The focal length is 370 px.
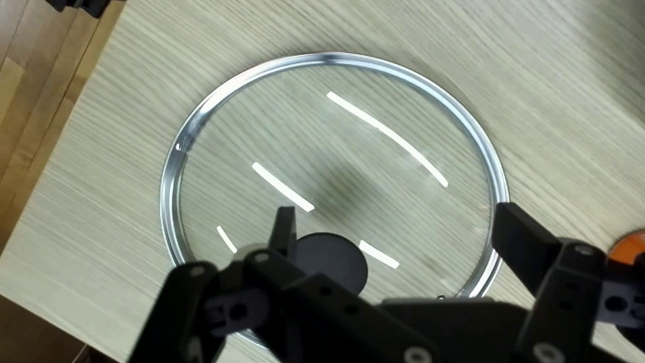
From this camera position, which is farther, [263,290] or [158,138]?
[158,138]

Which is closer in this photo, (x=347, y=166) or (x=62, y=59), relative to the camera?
(x=347, y=166)

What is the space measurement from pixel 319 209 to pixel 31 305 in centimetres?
31.5

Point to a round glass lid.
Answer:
(327, 136)

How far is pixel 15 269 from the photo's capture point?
0.354 m

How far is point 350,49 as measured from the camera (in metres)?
0.259

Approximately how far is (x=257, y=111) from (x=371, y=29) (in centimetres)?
10.2

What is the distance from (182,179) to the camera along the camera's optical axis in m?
0.305

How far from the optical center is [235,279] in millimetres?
110

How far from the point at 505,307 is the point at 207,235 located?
0.276 m

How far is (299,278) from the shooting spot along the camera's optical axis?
100mm

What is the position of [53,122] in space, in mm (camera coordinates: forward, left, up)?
(1122, 830, 166)

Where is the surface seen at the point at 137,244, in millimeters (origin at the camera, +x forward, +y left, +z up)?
(333, 170, -61)

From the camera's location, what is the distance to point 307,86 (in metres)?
0.270

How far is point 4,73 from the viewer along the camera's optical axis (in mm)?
1078

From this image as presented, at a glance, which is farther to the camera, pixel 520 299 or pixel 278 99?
pixel 520 299

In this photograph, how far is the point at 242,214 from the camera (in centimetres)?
31.3

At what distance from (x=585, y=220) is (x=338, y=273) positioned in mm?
204
